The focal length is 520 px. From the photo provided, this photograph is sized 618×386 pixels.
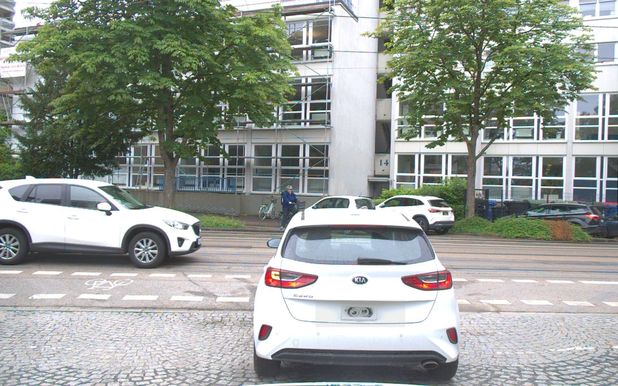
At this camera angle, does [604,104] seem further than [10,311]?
Yes

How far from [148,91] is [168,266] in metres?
12.7

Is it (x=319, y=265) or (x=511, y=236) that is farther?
(x=511, y=236)

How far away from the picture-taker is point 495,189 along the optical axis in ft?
114

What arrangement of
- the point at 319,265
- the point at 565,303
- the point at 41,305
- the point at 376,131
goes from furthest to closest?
the point at 376,131, the point at 565,303, the point at 41,305, the point at 319,265

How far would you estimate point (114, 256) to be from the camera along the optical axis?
1042 cm

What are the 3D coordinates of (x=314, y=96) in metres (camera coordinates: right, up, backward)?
(0.02, 6.15, -35.86)

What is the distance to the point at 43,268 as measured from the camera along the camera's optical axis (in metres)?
10.1

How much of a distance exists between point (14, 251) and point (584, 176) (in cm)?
3202

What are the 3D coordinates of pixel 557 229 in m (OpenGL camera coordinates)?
(9.89, -1.52, -21.07)

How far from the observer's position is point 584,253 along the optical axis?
49.9 feet

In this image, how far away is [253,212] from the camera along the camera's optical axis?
99.7 ft

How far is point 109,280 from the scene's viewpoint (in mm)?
9170

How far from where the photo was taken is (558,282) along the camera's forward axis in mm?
10018

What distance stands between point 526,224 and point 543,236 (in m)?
0.93

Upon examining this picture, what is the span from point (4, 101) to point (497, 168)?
36616 mm

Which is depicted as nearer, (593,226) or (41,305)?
(41,305)

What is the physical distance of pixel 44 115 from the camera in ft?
86.0

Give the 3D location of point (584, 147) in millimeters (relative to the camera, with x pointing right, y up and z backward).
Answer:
(16921, 2511, -32523)

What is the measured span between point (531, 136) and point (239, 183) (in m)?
21.6

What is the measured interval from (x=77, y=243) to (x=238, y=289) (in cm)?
378

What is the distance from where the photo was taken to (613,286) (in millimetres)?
9829

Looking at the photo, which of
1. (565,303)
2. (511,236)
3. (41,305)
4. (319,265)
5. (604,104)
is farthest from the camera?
(604,104)
